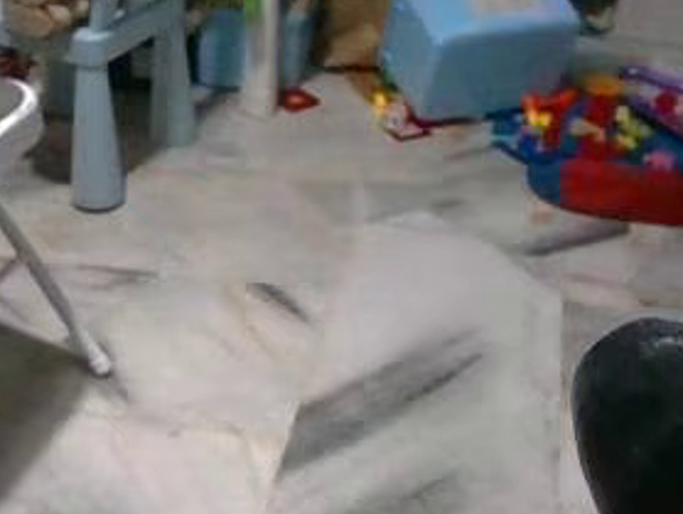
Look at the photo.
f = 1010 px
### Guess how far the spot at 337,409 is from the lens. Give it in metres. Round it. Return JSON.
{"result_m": 1.22}

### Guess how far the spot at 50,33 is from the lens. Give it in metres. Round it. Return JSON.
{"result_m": 1.39}

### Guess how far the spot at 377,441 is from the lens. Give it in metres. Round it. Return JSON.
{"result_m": 1.18}

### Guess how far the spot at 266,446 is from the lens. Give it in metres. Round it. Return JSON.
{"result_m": 1.16}

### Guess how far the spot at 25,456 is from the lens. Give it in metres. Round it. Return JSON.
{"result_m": 1.11}

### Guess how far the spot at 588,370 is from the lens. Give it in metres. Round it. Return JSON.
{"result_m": 0.10}

